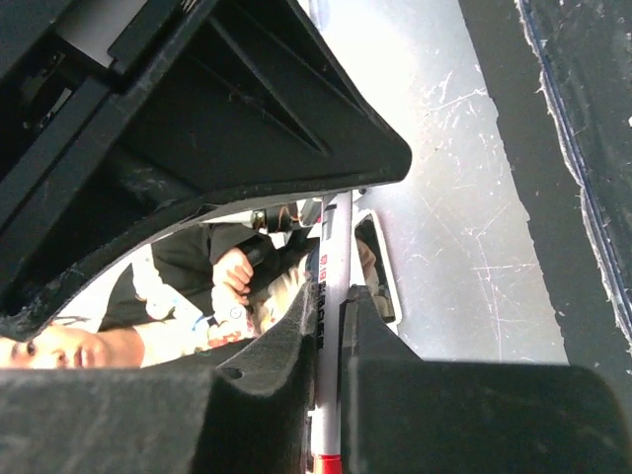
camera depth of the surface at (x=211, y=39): 107 mm
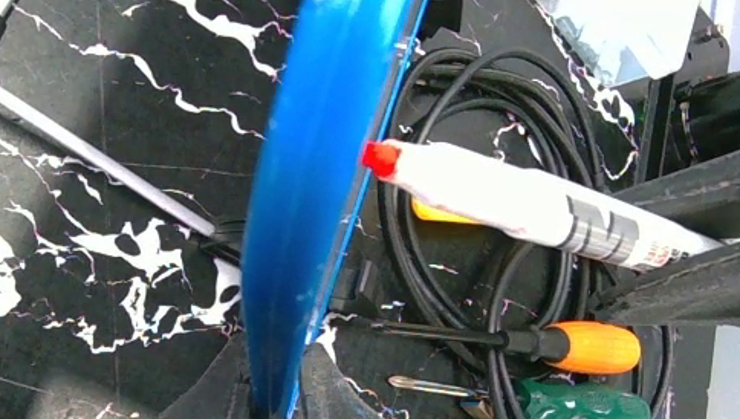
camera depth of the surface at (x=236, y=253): 247 mm
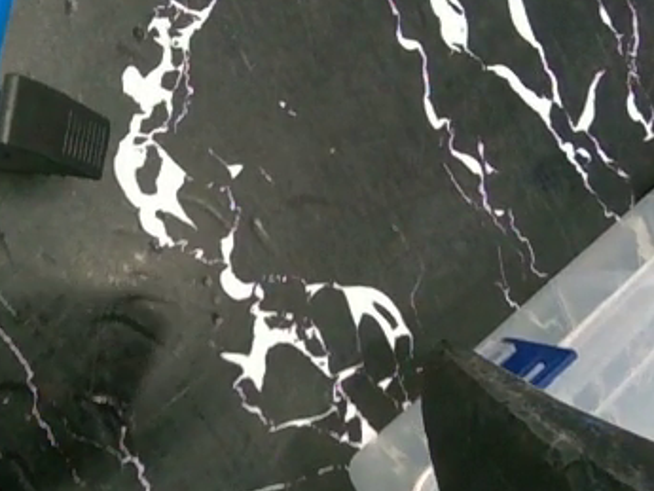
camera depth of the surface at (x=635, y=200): 295 mm
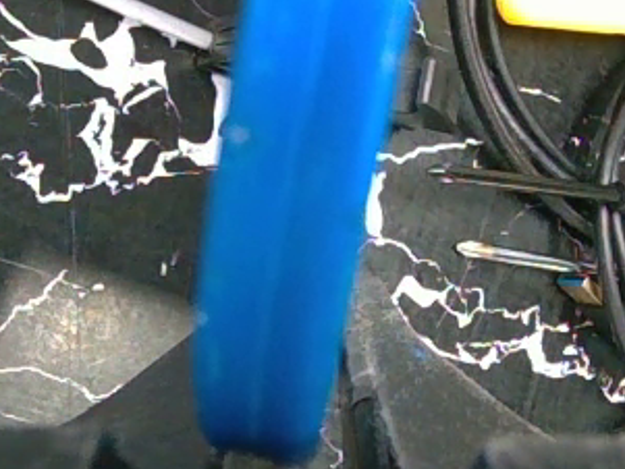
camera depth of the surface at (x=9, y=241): 215 mm
